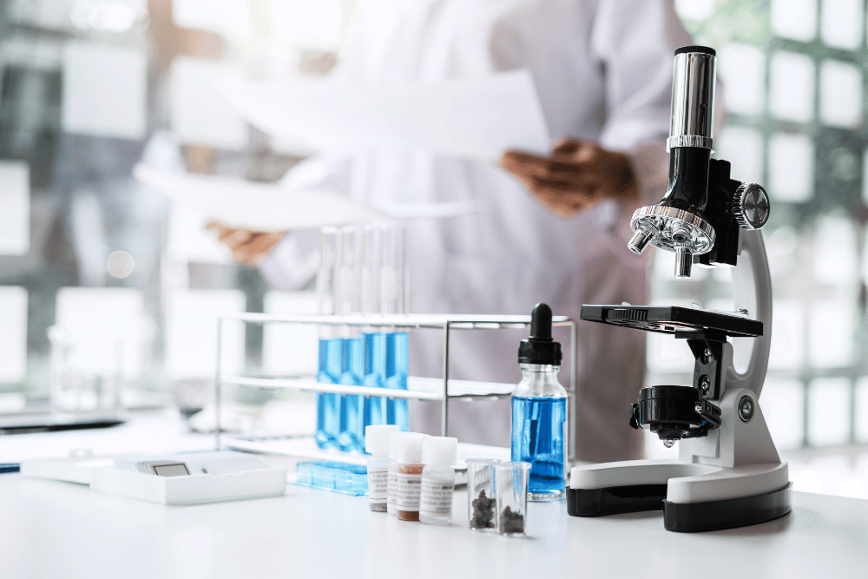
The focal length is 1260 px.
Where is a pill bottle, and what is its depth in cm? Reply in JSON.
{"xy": [409, 475], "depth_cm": 68.2}
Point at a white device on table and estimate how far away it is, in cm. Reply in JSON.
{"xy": [717, 390], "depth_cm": 70.8}
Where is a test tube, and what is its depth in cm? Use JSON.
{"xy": [328, 342], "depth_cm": 82.0}
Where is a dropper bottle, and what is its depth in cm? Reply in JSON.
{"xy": [540, 411], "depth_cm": 71.9}
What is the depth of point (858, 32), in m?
1.170
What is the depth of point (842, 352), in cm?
117.7
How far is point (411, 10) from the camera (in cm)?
120.7
